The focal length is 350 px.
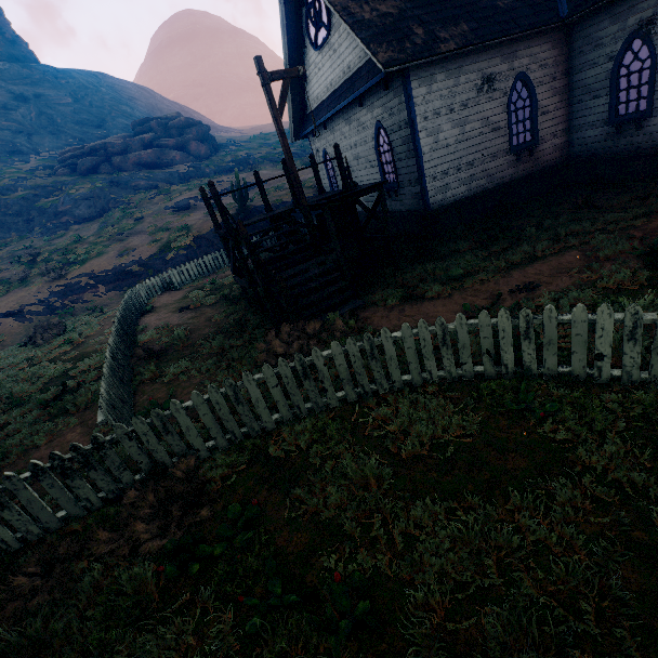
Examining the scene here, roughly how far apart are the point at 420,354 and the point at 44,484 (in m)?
5.35

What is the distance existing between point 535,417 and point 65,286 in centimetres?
2515

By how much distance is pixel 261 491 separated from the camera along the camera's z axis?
4.20 m

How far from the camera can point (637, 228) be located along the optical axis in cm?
768

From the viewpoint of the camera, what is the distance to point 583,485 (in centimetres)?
304

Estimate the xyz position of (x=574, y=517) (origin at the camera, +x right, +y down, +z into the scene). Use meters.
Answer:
(2.05, 1.58, 2.83)

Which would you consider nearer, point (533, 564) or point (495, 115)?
point (533, 564)

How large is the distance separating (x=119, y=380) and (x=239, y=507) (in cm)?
474

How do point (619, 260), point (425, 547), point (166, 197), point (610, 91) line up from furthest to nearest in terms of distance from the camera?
point (166, 197) > point (610, 91) > point (619, 260) > point (425, 547)

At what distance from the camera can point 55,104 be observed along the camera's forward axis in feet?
177

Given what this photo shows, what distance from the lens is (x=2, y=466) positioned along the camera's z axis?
6.44 metres

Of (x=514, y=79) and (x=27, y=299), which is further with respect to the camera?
(x=27, y=299)

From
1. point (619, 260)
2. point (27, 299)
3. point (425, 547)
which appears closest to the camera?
point (425, 547)

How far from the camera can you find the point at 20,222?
108ft

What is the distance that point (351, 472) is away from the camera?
363 cm

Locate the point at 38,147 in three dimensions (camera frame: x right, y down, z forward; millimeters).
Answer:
(-38706, -24124, 47358)

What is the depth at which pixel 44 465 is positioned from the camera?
4.31 metres

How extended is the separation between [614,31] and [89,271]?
2660cm

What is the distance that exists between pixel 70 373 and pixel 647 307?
1303 cm

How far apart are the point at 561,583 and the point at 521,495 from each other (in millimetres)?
750

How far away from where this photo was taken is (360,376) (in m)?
4.95

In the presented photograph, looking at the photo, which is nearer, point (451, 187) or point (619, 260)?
point (619, 260)

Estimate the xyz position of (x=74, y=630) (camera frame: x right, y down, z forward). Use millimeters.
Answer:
(-2375, 2814, 3231)
